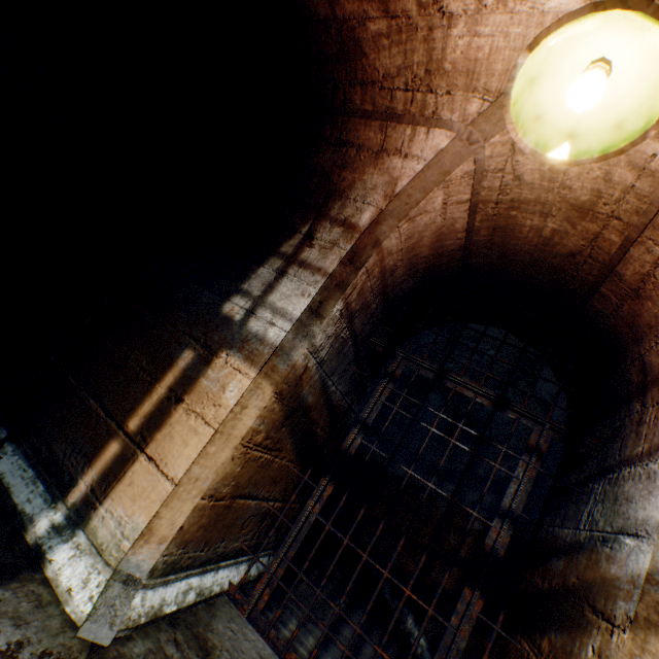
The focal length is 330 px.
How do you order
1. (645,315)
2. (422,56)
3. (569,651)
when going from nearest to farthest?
(569,651)
(422,56)
(645,315)

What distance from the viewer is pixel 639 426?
172 centimetres

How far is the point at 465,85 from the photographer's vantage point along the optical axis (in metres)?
1.67

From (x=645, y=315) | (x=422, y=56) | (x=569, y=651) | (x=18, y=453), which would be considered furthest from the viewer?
(x=18, y=453)

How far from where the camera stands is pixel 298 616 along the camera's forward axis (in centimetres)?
259

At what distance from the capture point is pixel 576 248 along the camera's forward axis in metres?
2.09

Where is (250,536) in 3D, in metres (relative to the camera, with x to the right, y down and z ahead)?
(-0.59, 1.56, 2.47)

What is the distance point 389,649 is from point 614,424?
2869 millimetres

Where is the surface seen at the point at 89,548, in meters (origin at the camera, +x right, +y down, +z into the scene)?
(-1.19, 1.09, 1.64)

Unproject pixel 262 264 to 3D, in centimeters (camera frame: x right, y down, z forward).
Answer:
(-47, -45, 228)

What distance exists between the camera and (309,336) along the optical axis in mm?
2006

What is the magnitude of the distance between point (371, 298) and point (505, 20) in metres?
1.58

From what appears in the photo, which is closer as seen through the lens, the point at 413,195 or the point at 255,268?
the point at 413,195

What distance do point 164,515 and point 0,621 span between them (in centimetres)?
61

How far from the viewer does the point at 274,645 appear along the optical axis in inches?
80.7

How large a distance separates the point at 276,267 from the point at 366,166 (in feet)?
2.89

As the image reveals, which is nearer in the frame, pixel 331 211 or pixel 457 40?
pixel 457 40

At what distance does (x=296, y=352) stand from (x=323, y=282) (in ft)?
1.58

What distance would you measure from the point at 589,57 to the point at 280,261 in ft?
5.65

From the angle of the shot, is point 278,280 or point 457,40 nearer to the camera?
point 457,40

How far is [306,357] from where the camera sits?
2.06 m

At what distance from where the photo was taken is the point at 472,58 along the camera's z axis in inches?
62.5

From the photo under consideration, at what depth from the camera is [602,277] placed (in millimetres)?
2021
